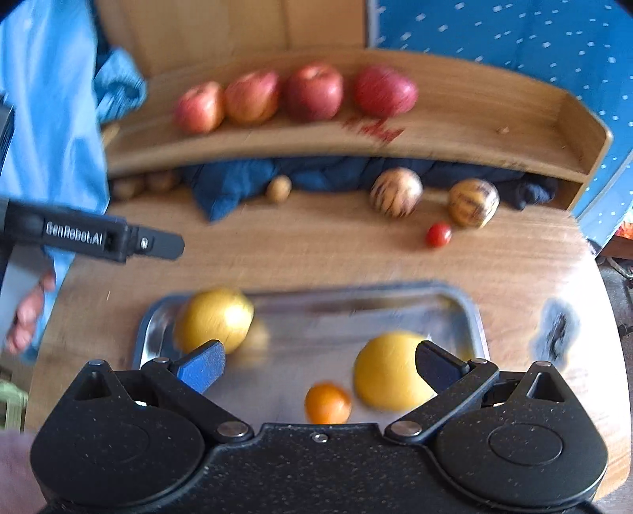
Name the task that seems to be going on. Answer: Picking or sorting fruit with grippers
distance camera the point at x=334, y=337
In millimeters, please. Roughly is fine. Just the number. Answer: 243
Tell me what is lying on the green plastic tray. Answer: The tray is silver metal, not green plastic, and it holds two yellow fruits and a small orange one.
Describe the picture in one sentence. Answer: A black gripper is over a metal tray holding two yellow fruits and a small orange one on a wooden table, with a row of red apple-like fruits on a raised shelf behind and a second gripper device at the left.
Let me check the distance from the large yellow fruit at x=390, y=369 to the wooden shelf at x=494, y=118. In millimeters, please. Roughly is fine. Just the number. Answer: 336
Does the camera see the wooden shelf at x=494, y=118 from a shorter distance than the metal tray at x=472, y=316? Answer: No
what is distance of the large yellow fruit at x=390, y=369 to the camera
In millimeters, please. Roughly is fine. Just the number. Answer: 183
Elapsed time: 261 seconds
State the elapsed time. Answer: 261 seconds
